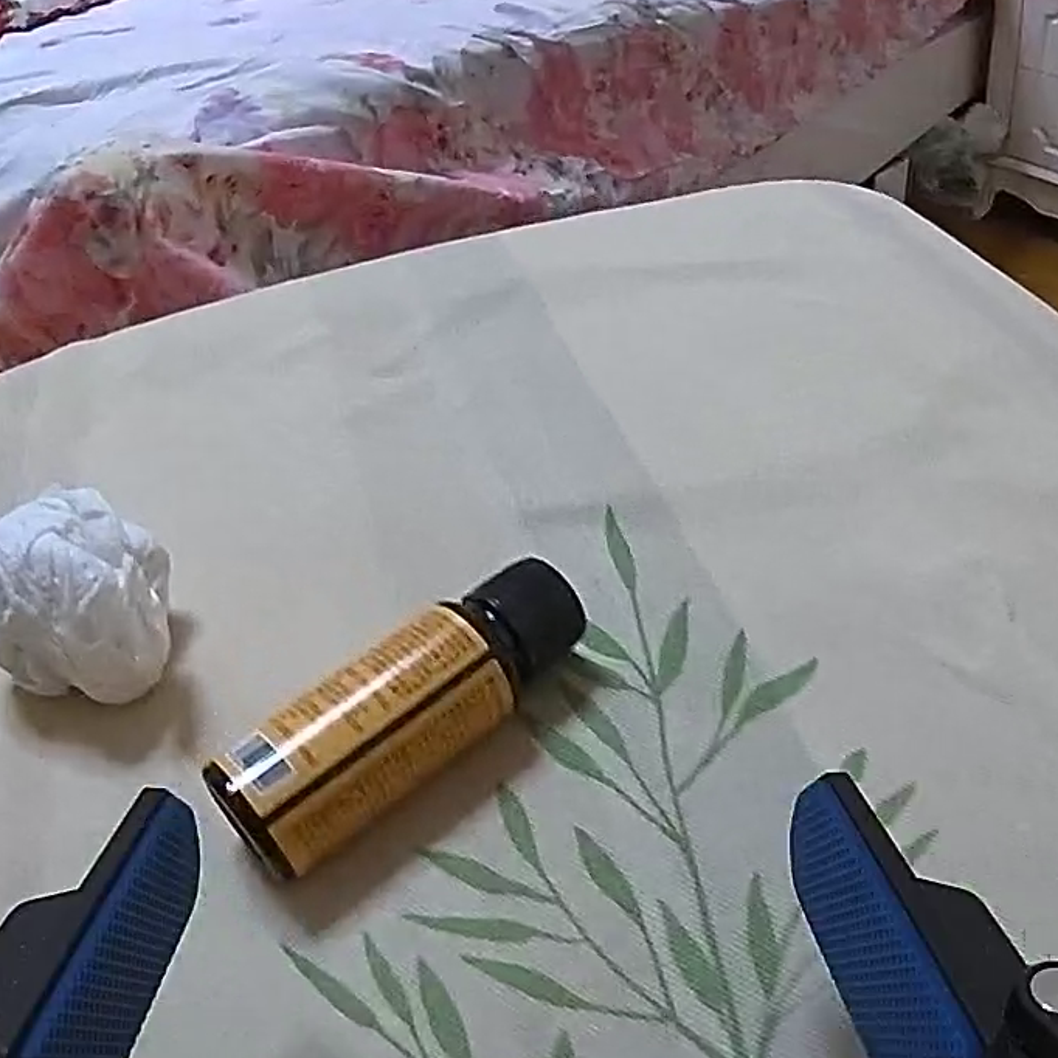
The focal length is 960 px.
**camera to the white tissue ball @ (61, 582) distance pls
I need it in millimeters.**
Roughly 165 millimeters.

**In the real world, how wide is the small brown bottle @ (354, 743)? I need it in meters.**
roughly 0.023 meters

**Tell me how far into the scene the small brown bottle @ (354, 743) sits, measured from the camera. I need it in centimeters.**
Close to 14.7 centimeters.

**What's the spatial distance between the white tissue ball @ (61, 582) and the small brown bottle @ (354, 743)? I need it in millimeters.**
That's roughly 66 millimeters.

